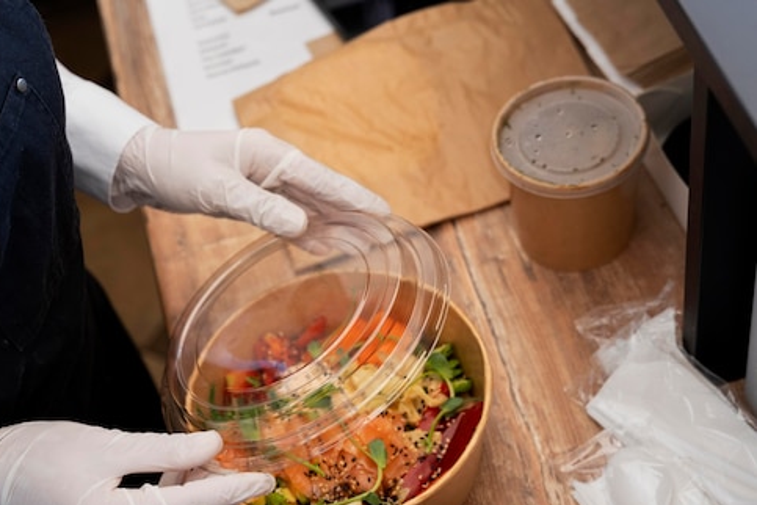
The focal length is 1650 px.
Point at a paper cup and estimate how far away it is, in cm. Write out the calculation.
Location: (571, 168)
Edges: (569, 77), (574, 270)
Span in pixels = sqrt((574 - 569)^2 + (270 - 77)^2) = 193 px
True span ≈ 11.7 cm
Depth = focal length * true span / span in pixels = 1650 * 11.7 / 193 = 100.0 cm
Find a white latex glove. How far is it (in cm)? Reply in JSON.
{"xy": [91, 494], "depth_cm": 90.0}
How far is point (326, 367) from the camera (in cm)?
90.5
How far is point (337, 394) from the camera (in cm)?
89.9
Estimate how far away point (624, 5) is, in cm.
110.5
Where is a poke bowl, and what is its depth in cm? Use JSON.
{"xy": [334, 383], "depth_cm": 89.8}
